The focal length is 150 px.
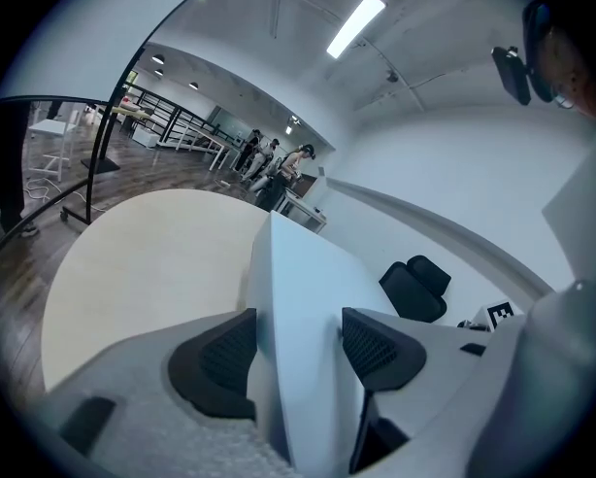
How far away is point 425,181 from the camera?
1.040 meters

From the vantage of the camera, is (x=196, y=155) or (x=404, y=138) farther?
(x=196, y=155)

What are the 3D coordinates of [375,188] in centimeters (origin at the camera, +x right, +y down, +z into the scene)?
(93.3, -60.9, 160.1)

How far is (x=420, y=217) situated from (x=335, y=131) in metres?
2.694

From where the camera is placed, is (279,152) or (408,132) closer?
(408,132)

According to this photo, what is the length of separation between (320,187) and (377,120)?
1.895 meters

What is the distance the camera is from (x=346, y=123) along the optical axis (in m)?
2.656

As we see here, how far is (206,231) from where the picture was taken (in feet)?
1.068

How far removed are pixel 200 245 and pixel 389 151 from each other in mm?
2358

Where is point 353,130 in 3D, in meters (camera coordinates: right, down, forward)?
(1.245, -2.448, 2.737)

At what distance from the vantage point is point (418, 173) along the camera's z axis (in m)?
1.136

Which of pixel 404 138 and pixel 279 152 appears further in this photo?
pixel 279 152

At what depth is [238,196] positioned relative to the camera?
116.46 inches

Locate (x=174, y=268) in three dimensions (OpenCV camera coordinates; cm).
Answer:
(-20.2, 4.8, 19.7)

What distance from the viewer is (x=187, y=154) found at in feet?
9.707

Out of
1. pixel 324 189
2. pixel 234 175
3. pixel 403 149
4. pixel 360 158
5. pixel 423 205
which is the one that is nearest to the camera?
pixel 423 205

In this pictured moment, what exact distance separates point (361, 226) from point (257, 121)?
516.7 centimetres

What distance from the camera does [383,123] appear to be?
206.3 centimetres

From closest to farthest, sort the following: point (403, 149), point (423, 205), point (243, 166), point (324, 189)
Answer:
point (423, 205) < point (403, 149) < point (324, 189) < point (243, 166)

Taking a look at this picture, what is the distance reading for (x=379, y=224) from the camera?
1496 mm

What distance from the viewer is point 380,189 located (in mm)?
1521

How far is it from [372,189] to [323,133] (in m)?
1.988

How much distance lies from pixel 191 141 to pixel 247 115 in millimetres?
2106
